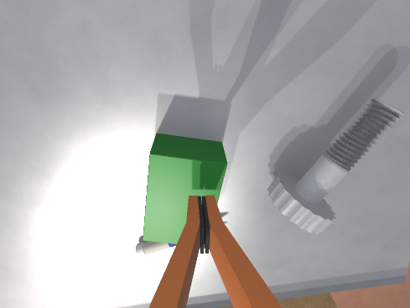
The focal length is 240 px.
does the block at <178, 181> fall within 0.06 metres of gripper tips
Yes.

